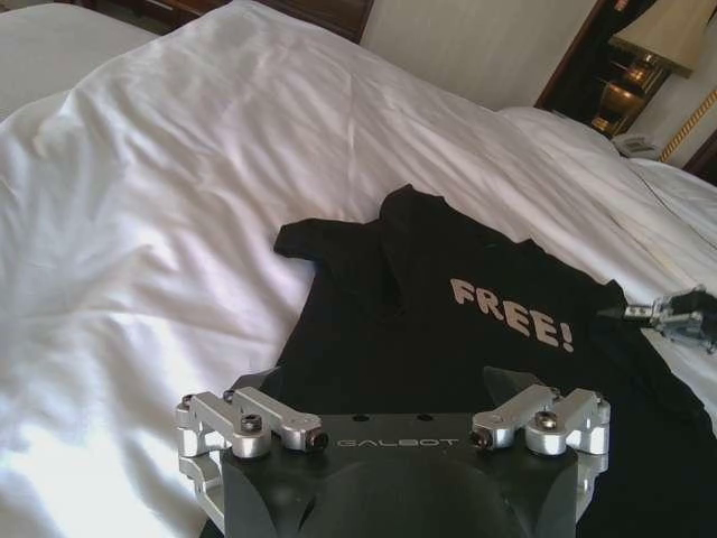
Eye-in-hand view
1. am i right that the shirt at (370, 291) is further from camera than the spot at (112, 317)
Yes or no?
yes
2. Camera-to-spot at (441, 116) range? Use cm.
approximately 116.6 centimeters
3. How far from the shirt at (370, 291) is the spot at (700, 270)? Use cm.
approximately 77.1 centimeters
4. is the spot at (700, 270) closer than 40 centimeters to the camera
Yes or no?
no
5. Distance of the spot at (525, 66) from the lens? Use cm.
approximately 345.0 centimeters
